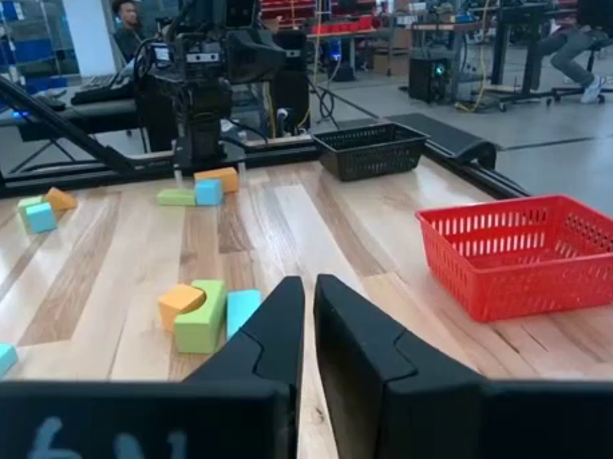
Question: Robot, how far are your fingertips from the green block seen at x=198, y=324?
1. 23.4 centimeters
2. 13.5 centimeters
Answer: 1

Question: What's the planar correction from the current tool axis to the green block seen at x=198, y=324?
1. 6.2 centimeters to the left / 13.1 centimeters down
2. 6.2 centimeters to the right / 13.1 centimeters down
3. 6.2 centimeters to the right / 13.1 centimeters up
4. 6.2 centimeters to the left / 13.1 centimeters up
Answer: 1

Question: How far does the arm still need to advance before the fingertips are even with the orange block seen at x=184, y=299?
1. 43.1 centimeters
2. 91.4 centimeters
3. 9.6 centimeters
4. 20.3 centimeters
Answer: 4

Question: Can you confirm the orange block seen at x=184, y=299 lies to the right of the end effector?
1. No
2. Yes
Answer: 1

